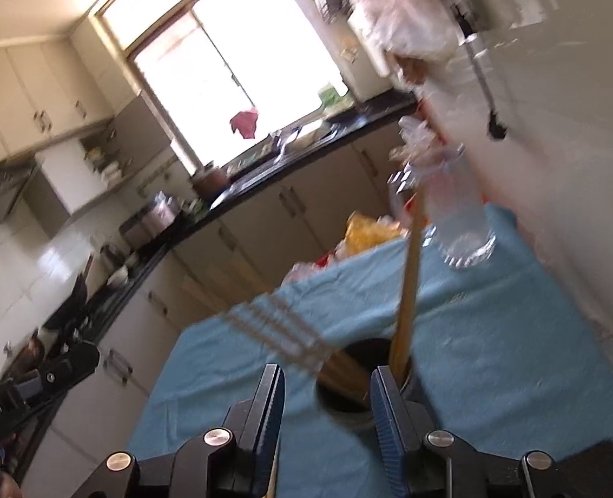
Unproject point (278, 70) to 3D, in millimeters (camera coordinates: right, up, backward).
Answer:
(-177, 1082, -1802)

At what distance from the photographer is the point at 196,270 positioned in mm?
1766

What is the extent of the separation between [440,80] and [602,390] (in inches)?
32.87

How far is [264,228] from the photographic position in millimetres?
1604

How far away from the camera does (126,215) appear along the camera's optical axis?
2.19 metres

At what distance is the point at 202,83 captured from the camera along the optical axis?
188.5 centimetres

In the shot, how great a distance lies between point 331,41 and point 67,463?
2.23 meters

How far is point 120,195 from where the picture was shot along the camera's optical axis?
2168mm

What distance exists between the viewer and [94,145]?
6.194 feet

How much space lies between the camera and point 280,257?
65.94 inches

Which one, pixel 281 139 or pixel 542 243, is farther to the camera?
pixel 281 139

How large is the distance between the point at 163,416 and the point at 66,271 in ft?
5.19

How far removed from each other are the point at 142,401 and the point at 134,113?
1.76 meters

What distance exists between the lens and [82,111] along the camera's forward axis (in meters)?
1.60

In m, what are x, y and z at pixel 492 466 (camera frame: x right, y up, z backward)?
(0.045, -0.052, -0.058)

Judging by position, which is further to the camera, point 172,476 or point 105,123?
point 105,123

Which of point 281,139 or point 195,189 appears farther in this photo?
point 195,189
